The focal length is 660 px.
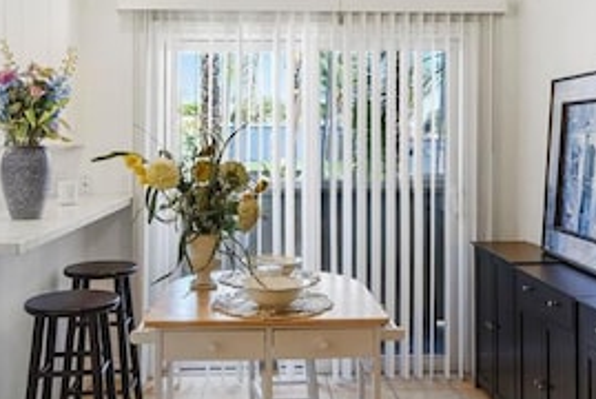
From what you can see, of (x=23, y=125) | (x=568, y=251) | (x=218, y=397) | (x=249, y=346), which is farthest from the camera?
(x=218, y=397)

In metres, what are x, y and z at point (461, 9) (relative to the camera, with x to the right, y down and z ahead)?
(0.98, -1.14, 4.05)

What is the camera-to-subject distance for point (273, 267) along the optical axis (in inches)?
95.8

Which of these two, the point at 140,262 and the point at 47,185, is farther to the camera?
the point at 140,262

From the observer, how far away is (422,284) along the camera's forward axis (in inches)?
163

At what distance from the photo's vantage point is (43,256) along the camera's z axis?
124 inches

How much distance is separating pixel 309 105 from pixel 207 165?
1.82m

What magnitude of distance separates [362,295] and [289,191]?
1.71 m

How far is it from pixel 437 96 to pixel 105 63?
6.75ft

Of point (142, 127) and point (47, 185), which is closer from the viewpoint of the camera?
point (47, 185)

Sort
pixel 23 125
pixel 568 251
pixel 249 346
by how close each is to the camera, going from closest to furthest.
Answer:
pixel 249 346 < pixel 23 125 < pixel 568 251

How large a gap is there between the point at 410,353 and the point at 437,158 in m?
1.23

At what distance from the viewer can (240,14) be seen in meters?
3.96

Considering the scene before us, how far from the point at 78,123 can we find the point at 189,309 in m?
2.19

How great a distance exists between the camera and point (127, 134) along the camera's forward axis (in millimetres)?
3976

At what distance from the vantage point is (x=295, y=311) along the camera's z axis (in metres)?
2.08

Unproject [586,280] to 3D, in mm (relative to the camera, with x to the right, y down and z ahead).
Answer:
(1242, 354, 2939)

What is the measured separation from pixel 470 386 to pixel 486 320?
51 cm

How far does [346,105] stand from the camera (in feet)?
13.2

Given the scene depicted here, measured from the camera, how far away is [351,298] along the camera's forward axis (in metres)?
2.33

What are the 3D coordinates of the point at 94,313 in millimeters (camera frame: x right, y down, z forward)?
(-805, 450, 2528)

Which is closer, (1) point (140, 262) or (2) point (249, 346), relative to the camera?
(2) point (249, 346)

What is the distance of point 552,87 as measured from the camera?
11.9 feet
